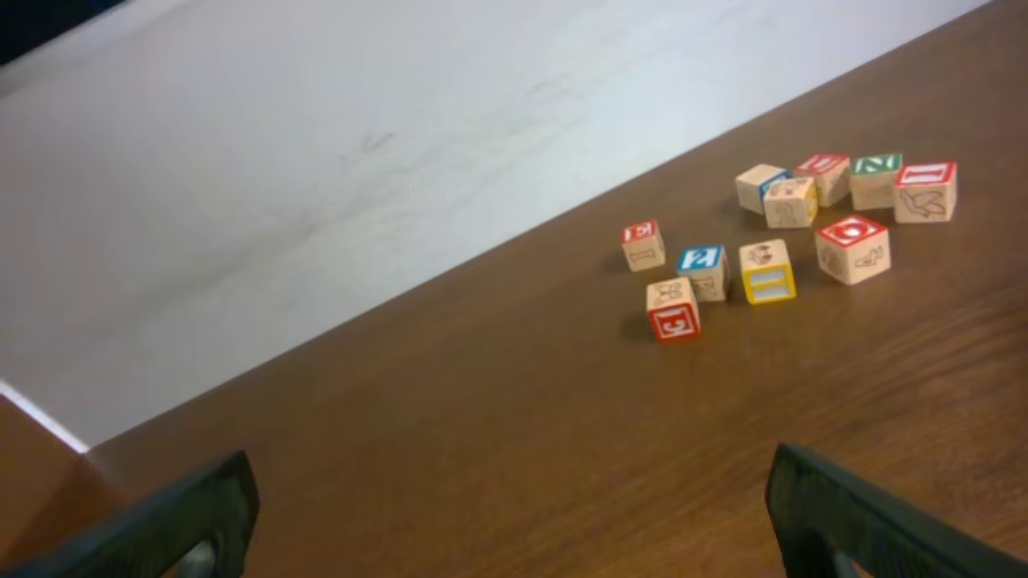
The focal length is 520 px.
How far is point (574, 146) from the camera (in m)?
0.60
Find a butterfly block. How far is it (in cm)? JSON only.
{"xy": [852, 241], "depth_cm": 32.8}
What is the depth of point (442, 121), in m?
0.56
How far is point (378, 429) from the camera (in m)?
0.43
